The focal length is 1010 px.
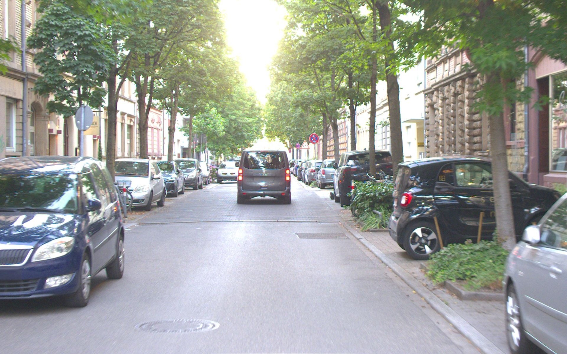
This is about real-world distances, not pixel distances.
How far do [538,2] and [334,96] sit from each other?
33.8m

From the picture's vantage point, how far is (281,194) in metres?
34.0

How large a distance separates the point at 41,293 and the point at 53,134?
91.0ft

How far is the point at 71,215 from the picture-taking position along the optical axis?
10.9 metres

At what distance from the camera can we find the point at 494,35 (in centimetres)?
1134

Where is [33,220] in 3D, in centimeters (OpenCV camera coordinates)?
(-262, 50, 1068)

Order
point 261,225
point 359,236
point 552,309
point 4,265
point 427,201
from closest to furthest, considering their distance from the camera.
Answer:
point 552,309
point 4,265
point 427,201
point 359,236
point 261,225

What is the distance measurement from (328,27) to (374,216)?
14931mm

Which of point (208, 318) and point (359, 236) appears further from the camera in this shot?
point (359, 236)

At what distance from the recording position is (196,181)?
4959 cm

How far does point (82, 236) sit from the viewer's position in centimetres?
1058

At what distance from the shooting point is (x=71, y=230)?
10.5 metres

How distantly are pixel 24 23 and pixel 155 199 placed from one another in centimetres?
766

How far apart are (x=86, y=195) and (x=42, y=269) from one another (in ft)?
5.02

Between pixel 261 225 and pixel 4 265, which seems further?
pixel 261 225

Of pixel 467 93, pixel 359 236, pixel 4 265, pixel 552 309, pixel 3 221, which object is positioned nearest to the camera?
pixel 552 309

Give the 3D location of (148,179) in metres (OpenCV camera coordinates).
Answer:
(-4.15, 0.19, 31.55)

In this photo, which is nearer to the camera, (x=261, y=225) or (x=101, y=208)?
(x=101, y=208)

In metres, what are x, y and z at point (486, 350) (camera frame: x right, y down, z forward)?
(1.71, 1.47, 8.43)

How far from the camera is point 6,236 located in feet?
33.4

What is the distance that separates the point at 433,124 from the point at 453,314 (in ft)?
108

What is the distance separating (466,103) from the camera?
35.3m

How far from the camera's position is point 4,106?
102 feet
